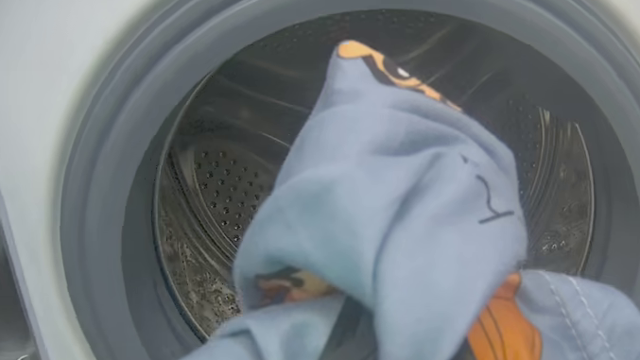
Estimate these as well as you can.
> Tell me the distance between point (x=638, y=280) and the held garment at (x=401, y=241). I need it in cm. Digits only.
22.5
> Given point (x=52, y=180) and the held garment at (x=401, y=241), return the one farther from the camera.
point (x=52, y=180)
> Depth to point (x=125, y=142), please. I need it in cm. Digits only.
21.2
